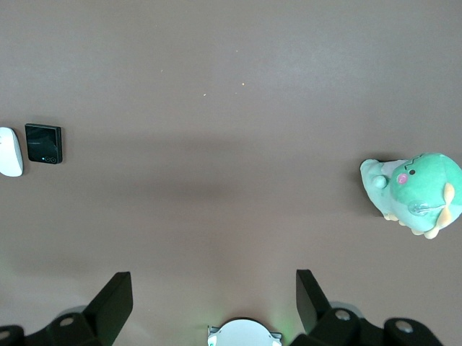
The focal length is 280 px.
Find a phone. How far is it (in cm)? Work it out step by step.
Position in the image: (43, 143)
Edge pixels: (42, 125), (44, 162)
Size in pixels = sqrt((44 - 42)^2 + (162 - 125)^2) = 37 px
Physical size: about 8.4 cm
Depth = focal length * physical size / size in pixels = 280 * 8.4 / 37 = 63.6 cm
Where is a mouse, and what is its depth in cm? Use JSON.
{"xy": [9, 151], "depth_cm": 61.2}
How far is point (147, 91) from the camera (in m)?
0.577
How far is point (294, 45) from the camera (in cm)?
52.8
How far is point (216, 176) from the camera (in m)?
0.614
